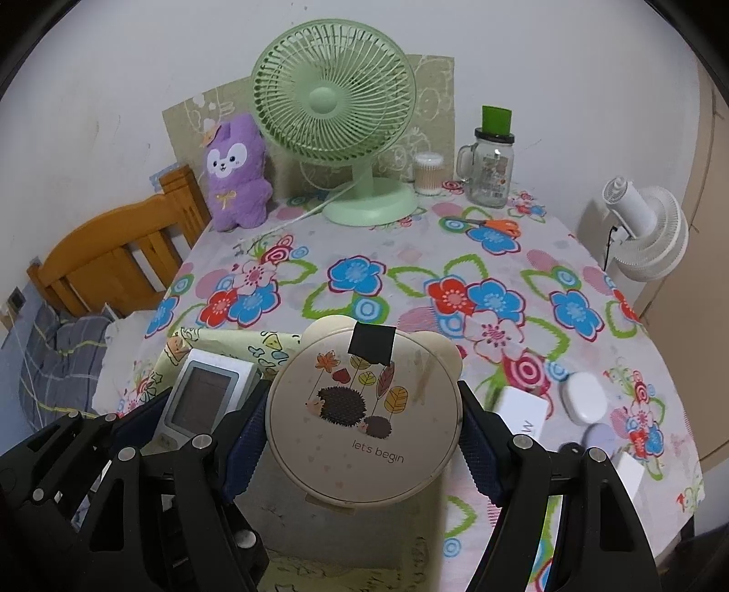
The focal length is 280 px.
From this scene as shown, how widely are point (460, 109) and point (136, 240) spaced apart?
817mm

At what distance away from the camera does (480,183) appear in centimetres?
42.6

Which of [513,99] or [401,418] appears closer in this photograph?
[401,418]

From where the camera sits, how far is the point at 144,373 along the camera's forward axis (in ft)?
0.905

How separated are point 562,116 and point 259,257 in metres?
0.729

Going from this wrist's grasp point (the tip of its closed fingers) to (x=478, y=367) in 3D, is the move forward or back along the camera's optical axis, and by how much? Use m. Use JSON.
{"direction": "forward", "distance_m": 0.117}

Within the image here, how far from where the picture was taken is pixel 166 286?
655mm

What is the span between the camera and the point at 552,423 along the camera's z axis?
195 mm

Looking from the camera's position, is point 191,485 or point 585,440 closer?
point 191,485

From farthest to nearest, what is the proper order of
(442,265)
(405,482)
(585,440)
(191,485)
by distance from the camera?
(442,265), (585,440), (405,482), (191,485)

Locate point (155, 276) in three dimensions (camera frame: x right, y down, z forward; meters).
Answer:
(-0.597, -0.102, 0.647)

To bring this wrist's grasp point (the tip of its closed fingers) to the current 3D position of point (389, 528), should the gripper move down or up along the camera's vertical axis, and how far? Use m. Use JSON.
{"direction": "down", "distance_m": 0.119}

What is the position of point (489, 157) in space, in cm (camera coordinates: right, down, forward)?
(21.6, -26.3, 38.8)

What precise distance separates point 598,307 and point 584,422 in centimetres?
17.8

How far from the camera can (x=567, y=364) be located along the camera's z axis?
230 mm

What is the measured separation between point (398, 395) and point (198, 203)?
61.1 cm

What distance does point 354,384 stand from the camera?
0.339 ft

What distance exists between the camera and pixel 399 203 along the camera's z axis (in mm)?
439

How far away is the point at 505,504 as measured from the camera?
5.4 centimetres

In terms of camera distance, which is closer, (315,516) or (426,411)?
(426,411)

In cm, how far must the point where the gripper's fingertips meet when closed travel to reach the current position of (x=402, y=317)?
17.6

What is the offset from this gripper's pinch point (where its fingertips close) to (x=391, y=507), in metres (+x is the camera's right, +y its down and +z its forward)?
(0.020, 0.106, 0.038)

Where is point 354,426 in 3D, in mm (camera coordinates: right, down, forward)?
(-3, 40, 93)

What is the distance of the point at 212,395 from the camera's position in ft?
0.391

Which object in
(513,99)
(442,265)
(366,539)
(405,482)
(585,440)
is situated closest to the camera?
(405,482)

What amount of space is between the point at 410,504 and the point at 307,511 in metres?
0.077

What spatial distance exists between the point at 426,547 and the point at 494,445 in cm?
14.5
